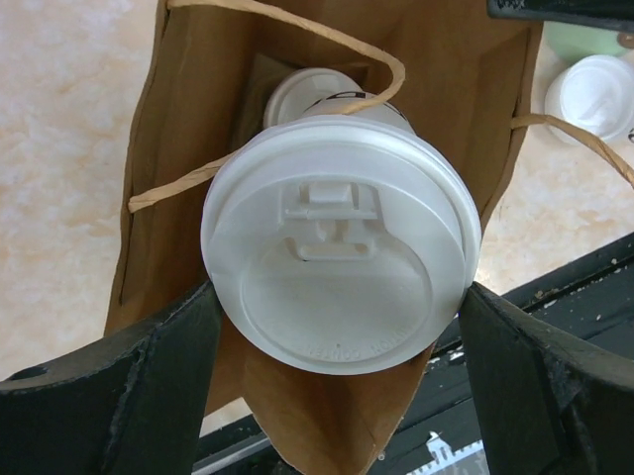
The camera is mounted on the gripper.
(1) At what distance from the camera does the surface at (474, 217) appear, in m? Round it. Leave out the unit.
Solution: 0.12
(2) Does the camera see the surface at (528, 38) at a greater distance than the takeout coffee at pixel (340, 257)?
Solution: Yes
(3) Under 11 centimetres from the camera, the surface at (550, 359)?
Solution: Yes
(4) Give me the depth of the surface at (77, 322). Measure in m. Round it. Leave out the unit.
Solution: 0.46
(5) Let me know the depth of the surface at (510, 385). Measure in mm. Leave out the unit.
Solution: 101
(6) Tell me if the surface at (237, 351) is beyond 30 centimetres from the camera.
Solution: No
